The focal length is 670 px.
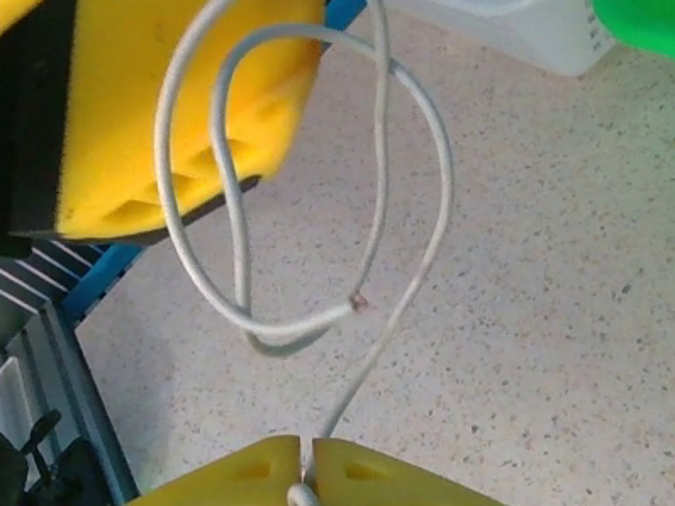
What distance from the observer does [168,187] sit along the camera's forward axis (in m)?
0.105

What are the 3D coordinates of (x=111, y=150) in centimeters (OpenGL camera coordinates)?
(-4.0, 1.8, -11.5)

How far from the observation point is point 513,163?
0.431 m

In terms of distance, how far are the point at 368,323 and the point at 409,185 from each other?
0.108 meters

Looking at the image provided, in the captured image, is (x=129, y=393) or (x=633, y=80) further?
(x=129, y=393)

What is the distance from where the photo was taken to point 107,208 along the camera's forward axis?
0.119m

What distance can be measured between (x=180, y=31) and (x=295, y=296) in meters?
0.377

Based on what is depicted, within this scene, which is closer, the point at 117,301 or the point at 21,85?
the point at 21,85

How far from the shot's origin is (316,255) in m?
0.490

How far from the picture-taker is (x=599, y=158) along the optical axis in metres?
0.396

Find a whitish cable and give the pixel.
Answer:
[380,87]

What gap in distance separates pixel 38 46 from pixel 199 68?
4.7 cm

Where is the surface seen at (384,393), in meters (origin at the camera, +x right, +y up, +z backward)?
(0.027, -0.081, -0.393)

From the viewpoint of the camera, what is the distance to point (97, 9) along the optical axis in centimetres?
11.8

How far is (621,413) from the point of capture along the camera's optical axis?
314 millimetres

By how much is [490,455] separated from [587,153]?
0.616ft

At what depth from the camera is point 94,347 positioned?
59.3 cm

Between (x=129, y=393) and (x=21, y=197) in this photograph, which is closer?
(x=21, y=197)
